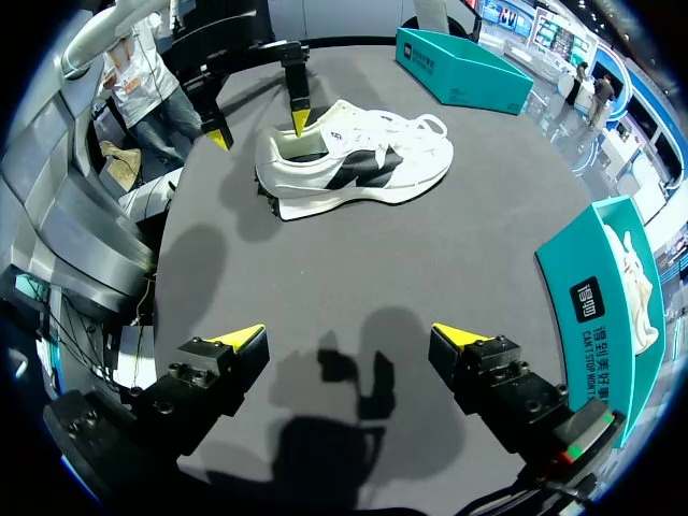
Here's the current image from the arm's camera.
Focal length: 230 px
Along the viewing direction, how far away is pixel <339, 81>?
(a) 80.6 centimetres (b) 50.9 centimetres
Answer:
(b)
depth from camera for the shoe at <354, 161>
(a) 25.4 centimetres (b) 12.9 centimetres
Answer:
(a)
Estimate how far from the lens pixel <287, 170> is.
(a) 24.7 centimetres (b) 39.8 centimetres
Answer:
(a)
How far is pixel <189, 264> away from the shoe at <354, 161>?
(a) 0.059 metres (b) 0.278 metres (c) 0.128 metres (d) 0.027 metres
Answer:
(b)
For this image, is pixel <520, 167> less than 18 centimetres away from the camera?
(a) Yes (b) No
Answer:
(b)
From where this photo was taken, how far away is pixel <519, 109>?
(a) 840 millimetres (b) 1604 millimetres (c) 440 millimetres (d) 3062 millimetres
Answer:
(c)
